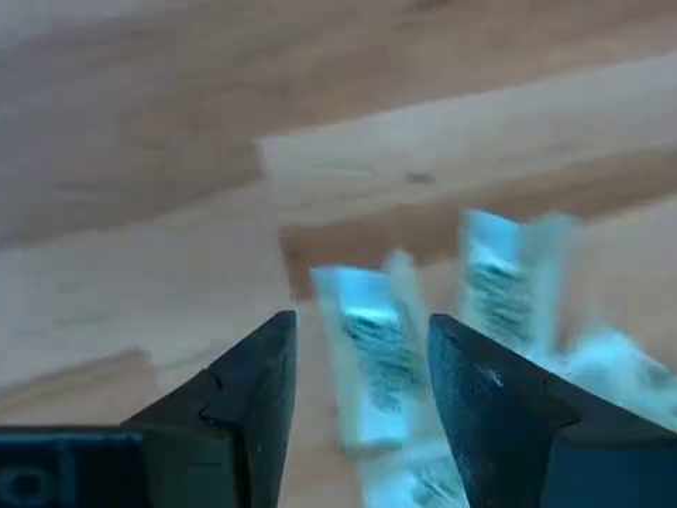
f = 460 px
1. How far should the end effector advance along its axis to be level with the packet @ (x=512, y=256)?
0.030 metres more.
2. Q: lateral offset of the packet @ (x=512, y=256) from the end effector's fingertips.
About 0.044 metres right.
